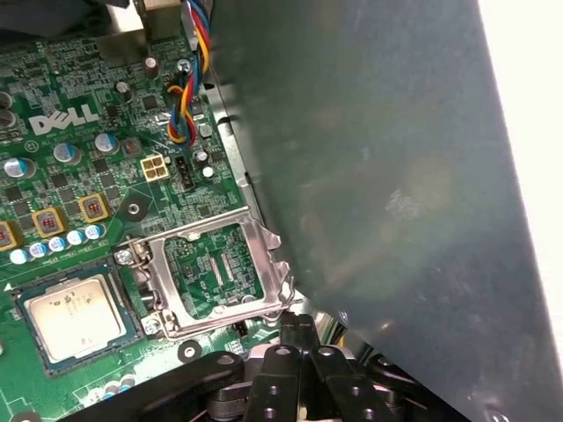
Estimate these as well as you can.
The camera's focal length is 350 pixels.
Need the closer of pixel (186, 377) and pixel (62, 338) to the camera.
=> pixel (186, 377)
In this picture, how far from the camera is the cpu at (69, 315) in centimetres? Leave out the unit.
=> 15.0
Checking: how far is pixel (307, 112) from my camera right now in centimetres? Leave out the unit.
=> 9.2
